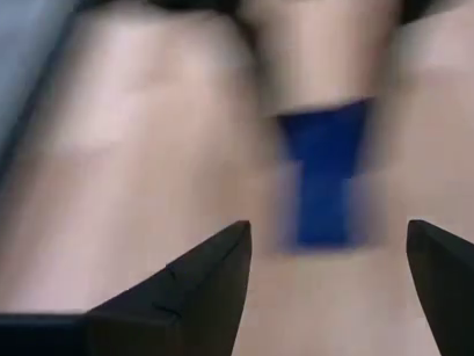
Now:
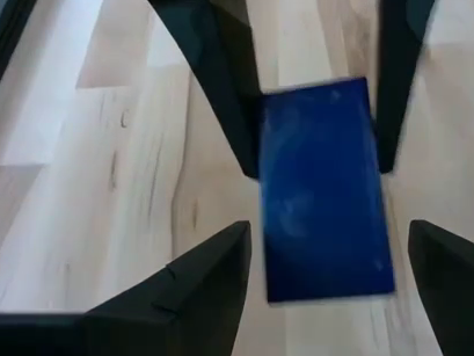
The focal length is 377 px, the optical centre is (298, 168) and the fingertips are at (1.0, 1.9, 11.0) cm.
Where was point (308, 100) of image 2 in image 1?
[321, 115]
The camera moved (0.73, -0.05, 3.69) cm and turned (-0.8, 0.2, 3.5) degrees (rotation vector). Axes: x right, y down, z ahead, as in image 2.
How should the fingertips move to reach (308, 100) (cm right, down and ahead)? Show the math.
Match in image 1: (321, 115)
Lens distortion: small
With the camera's turn undone = (321, 115) rotated by (0.8, -0.2, -3.5) degrees = (316, 108)
Parallax in x = 316 - 308 = 8 px, too small to triangulate
Depth: about 11.1 cm
Right of the camera = (x - centre x) * depth / focal length = (308 - 298) * 11.1 / 377 = 0.3 cm
Down from the camera = (y - centre y) * depth / focal length = (100 - 168) * 11.1 / 377 = -2.0 cm
From the fingertips = (right, down, depth) - fingertips = (0.3, -2.0, 11.1) - (1.0, 1.9, 11.0) = (-0.7, -3.9, 0.1) cm
If I closed now, would that point be between the fingertips? no
